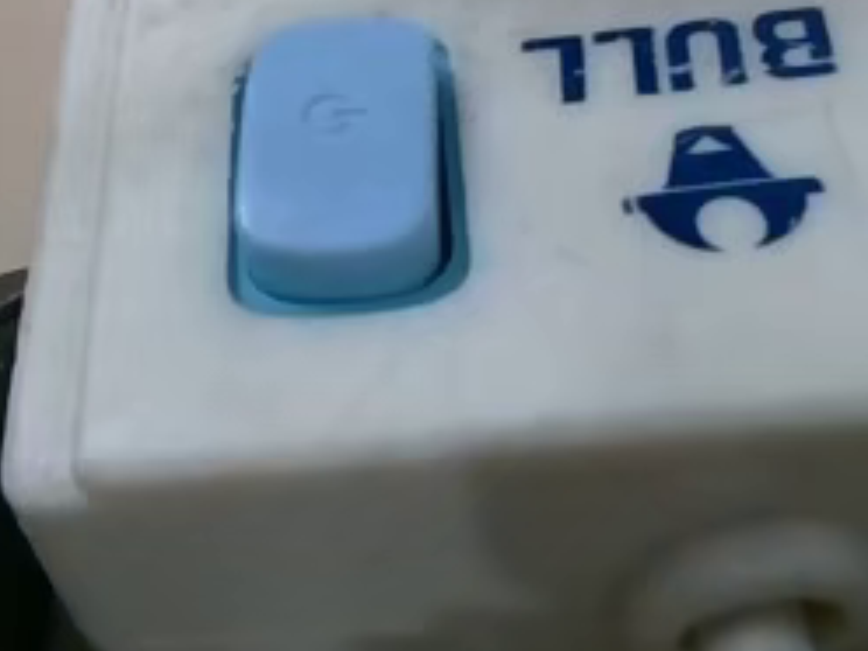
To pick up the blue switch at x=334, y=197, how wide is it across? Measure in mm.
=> 11 mm, roughly.
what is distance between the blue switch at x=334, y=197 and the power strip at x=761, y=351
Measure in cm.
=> Estimated: 2.3 cm.
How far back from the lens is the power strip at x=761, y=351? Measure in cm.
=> The depth is 6.7 cm.
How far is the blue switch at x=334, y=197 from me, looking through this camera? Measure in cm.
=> I'd estimate 7.2 cm.
